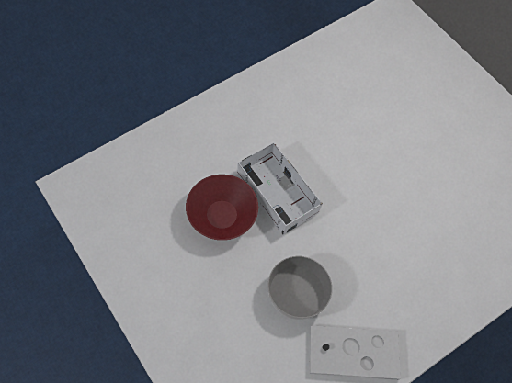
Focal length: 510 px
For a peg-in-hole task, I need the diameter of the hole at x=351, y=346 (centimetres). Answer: 3.4
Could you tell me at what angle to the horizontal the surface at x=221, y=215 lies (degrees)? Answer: 0
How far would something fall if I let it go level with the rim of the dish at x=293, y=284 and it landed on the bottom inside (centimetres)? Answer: 4.3
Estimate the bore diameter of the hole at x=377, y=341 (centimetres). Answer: 2.4
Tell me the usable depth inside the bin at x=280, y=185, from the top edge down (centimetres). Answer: 4.8
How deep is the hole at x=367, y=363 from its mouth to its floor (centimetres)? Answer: 0.7
